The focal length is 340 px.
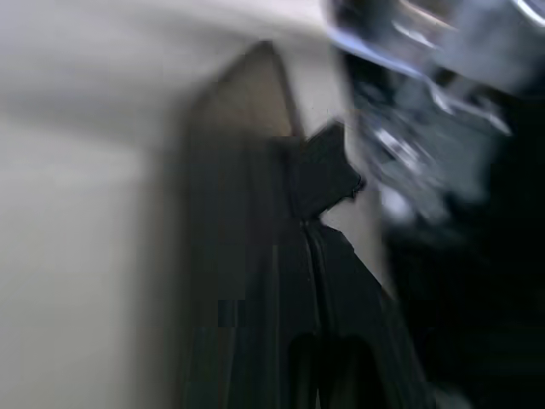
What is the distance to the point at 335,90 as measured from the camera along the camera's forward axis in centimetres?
34.0

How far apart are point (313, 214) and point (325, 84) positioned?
272mm

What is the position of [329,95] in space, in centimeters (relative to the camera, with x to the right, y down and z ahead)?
(5.5, -10.8, 32.7)

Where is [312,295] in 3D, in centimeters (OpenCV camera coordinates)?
(0.8, 1.7, 6.4)

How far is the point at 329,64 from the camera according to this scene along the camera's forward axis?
1.228ft

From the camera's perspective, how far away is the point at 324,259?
0.071m

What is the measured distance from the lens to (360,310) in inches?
2.39

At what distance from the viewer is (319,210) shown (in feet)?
0.332

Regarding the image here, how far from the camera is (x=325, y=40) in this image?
0.406 m

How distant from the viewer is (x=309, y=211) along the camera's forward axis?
102 mm

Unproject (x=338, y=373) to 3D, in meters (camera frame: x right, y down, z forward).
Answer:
(0.012, 0.030, 0.059)

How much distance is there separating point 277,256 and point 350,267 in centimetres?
1.5

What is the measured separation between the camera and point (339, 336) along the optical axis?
59 mm

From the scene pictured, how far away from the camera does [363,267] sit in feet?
0.230
